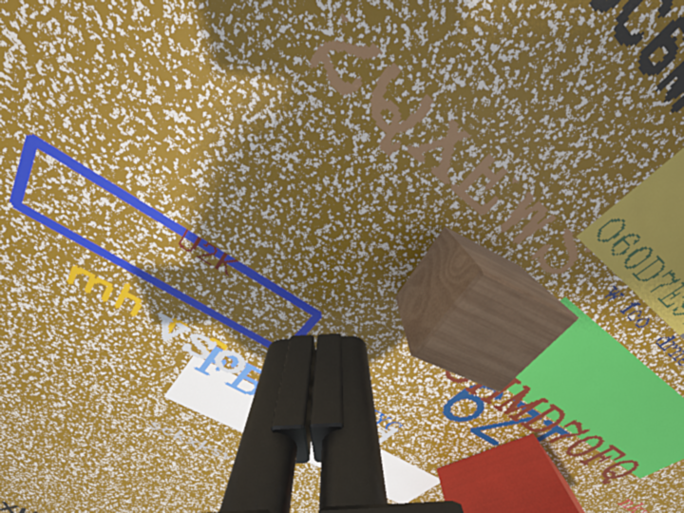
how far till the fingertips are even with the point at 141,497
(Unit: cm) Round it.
Roughly 2cm ahead of the tips.
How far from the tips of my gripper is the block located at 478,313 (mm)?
I'd put it at 51mm.
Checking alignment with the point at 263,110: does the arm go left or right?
That's left.
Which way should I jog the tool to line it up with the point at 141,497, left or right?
Should be left.
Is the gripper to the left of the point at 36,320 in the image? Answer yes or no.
No.
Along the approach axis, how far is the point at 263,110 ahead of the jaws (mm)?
The point at 263,110: 17mm.
